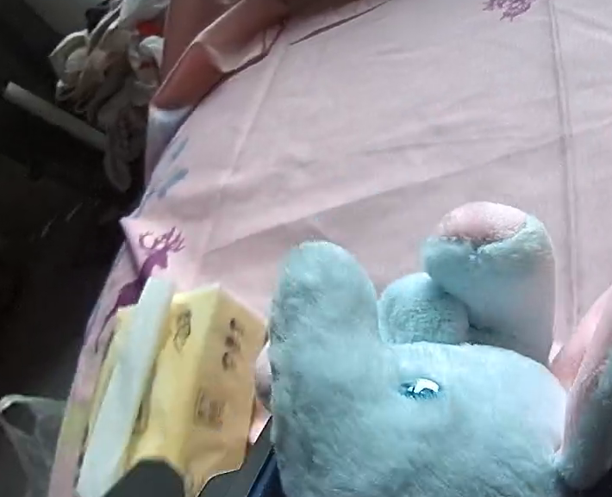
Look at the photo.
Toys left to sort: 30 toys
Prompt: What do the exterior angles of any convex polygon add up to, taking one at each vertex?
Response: They always add up to 360 degrees.

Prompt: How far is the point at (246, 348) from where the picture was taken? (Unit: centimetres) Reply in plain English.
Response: 27.6cm, roughly.

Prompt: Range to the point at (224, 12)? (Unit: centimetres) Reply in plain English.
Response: Estimated at 53.1cm.

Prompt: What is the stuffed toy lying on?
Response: The stuffed toy is lying on a pink patterned sheet.

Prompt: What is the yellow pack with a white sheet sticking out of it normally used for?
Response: It normally holds tissues for wiping hands, faces or small spills.

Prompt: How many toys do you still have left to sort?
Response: 30 toys

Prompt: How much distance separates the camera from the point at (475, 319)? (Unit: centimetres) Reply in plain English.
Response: About 11.3cm.

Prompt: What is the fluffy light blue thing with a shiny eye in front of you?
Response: It is a plush toy elephant.

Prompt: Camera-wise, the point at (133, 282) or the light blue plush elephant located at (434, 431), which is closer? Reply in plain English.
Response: It's the light blue plush elephant located at (434, 431).

